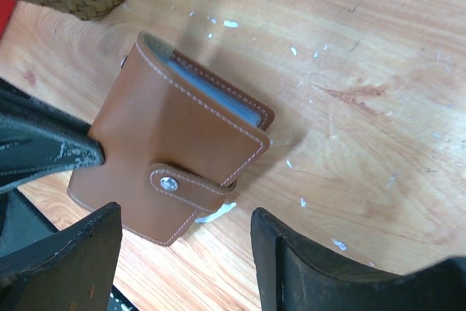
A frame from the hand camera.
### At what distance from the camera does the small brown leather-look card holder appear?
Approximately 14.4 centimetres.

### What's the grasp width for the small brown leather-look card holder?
Around 7.5 centimetres across.

